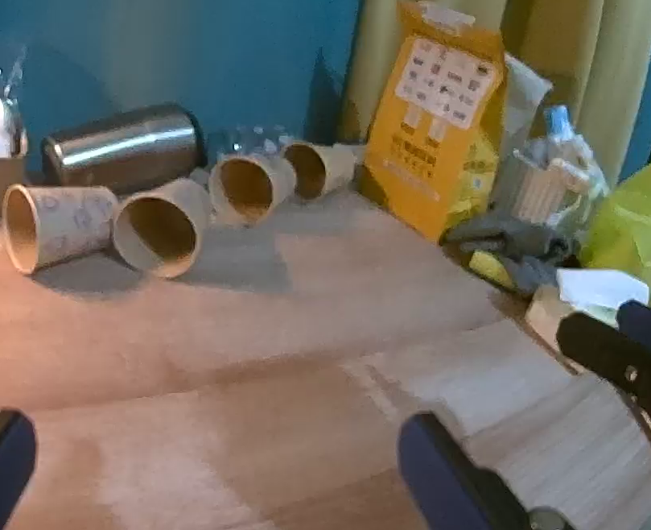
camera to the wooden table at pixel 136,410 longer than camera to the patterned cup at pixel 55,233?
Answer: no
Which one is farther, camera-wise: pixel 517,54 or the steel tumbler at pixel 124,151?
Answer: pixel 517,54
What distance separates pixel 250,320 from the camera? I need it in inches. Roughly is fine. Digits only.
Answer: 15
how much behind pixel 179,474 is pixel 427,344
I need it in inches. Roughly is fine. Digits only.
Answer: 7
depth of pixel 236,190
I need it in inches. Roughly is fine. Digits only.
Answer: 20
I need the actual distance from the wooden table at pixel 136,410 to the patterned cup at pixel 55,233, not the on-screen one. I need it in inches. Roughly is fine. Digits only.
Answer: 6
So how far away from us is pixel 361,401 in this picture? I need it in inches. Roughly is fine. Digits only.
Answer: 13
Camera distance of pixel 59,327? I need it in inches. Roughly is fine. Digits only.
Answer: 12
